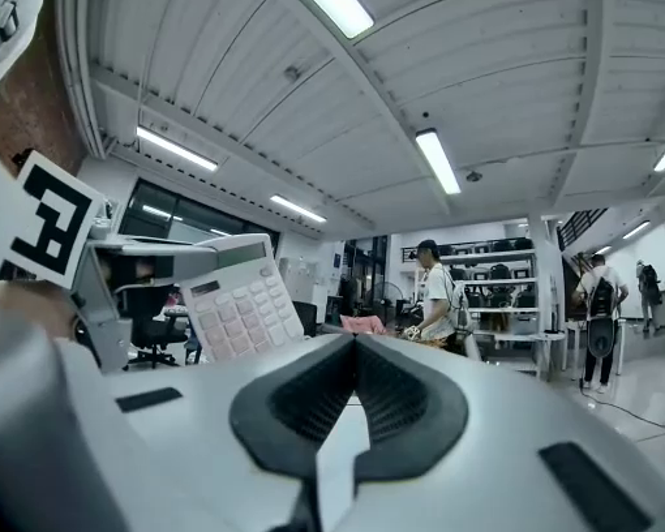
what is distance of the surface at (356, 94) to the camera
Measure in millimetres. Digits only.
1383

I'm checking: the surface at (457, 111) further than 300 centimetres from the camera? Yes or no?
No

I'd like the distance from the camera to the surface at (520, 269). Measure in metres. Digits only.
2.127

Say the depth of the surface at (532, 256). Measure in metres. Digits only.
2.092

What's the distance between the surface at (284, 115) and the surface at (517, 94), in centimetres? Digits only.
230.6

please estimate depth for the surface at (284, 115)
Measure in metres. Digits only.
1.748

